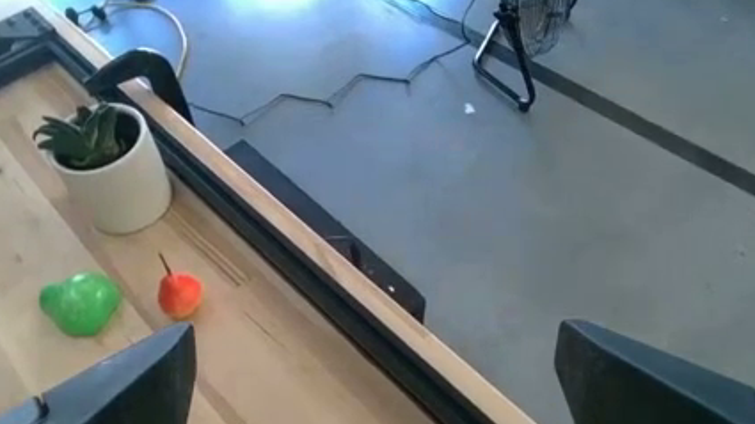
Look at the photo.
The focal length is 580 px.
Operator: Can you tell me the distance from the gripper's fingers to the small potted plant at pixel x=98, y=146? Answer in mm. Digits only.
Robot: 377
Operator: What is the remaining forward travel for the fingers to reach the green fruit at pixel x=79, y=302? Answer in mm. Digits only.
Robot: 271
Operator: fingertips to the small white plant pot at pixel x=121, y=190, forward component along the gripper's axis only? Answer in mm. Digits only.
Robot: 321
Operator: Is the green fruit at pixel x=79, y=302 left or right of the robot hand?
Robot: left
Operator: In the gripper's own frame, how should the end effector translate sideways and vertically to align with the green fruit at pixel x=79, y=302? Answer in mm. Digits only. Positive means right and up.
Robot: -192, -127
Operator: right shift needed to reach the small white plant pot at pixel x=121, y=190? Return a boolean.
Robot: False
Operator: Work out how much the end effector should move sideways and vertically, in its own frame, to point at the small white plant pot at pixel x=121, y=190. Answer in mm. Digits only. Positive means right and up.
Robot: -169, -59
